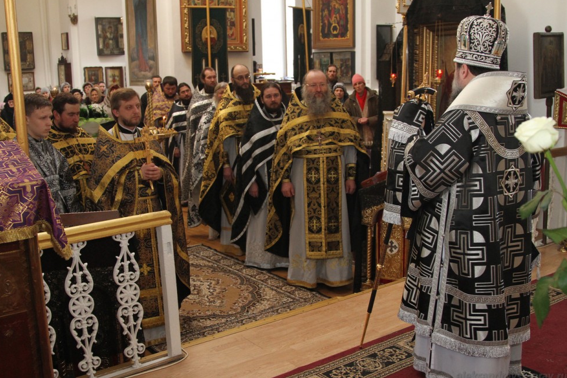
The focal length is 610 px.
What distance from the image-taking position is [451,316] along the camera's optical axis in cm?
275

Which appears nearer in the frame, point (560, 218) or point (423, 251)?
point (423, 251)

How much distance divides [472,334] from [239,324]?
2257 mm

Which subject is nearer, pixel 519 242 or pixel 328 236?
pixel 519 242

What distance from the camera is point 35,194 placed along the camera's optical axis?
215 centimetres

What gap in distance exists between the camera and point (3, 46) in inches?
594

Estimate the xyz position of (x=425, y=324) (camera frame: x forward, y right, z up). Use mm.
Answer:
(2837, 655, -625)

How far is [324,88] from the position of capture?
5083 mm

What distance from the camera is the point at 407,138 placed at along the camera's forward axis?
2.87 m

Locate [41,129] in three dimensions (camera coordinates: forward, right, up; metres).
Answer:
(3.65, -1.44, 0.36)

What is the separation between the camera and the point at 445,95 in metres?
6.78

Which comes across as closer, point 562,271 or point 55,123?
point 562,271

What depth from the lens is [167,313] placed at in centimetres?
333

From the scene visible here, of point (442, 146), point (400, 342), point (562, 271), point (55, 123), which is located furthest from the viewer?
point (55, 123)

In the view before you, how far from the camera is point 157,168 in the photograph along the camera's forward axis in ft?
13.2

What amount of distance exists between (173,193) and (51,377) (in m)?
2.09

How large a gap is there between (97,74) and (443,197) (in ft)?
52.4

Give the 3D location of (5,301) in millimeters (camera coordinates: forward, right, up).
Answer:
(2161, -979, -396)

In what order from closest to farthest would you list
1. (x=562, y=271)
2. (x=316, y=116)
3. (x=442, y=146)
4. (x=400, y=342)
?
1. (x=562, y=271)
2. (x=442, y=146)
3. (x=400, y=342)
4. (x=316, y=116)

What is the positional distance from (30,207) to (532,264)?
2.35m

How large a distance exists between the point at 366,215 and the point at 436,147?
8.03ft

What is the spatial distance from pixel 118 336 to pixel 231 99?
125 inches

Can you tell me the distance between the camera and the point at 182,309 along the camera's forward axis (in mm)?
4959
